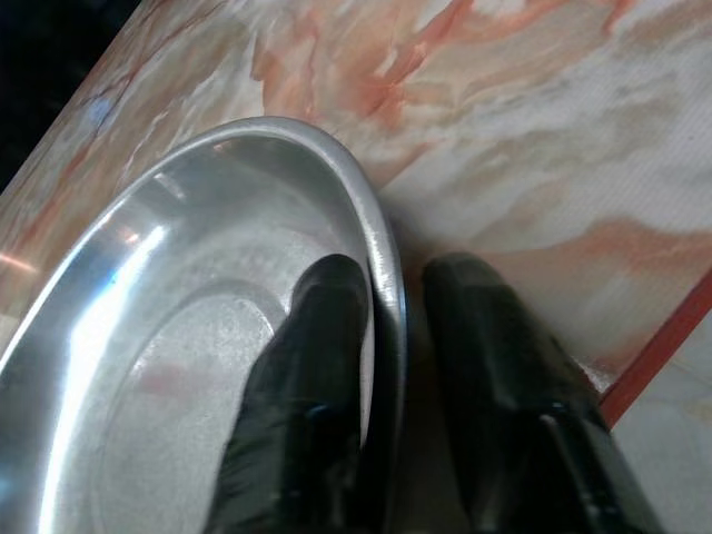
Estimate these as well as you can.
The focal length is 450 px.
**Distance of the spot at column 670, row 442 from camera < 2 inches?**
No

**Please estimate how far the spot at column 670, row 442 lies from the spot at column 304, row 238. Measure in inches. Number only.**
4.5

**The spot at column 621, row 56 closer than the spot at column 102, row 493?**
Yes

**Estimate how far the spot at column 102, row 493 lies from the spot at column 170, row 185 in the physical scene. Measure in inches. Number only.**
4.8

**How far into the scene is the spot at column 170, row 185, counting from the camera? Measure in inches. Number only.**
7.2

